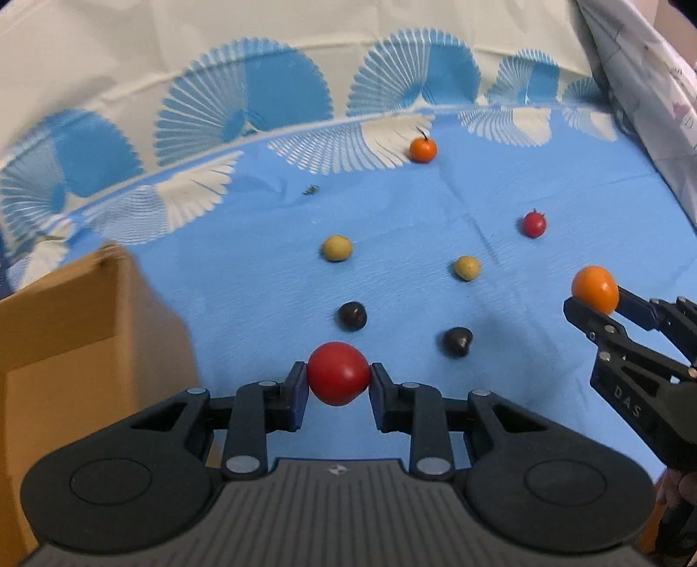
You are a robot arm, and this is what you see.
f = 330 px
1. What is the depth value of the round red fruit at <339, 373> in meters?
0.132 m.
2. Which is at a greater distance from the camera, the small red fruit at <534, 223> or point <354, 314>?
The small red fruit at <534, 223>.
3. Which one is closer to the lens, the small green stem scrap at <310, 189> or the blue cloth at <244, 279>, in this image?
The blue cloth.
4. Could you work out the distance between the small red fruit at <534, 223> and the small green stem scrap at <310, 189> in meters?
0.273 m.
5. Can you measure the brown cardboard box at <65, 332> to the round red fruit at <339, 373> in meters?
0.278 m.
